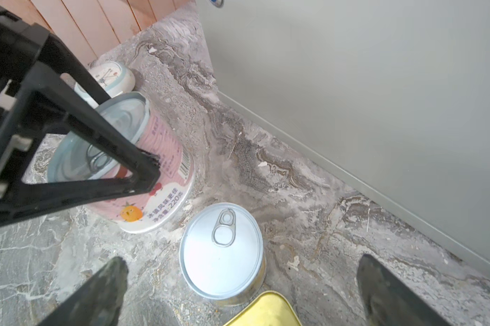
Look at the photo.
Would a 1 inch slot accommodate the yellow can widthwise?
Options: Yes | No
Answer: No
What is the distance between the camera and the yellow can?
Options: 2.3 inches | 4.4 inches | 8.1 inches
Answer: 8.1 inches
What distance separates the gold tin from the camera?
Options: 4.1 inches | 7.2 inches
Answer: 7.2 inches
